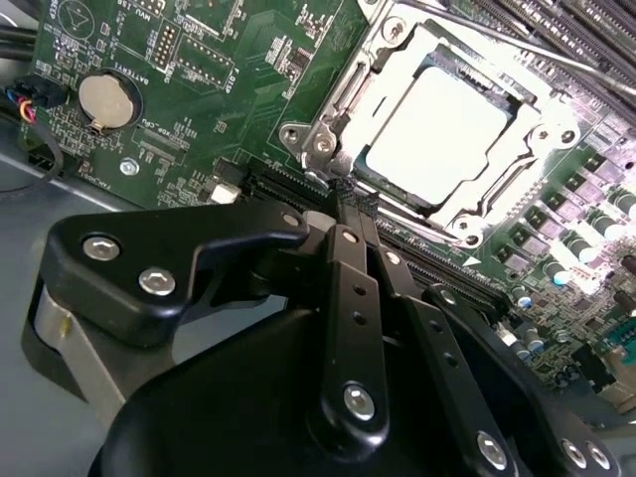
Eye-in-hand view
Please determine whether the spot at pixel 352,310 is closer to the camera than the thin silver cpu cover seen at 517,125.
Yes

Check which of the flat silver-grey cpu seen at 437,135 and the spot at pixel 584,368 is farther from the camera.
The spot at pixel 584,368

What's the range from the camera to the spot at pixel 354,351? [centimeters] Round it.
About 7 centimeters

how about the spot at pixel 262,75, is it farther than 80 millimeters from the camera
Yes

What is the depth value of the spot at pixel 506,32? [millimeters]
About 135 millimeters

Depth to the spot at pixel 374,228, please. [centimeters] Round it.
About 14 centimeters

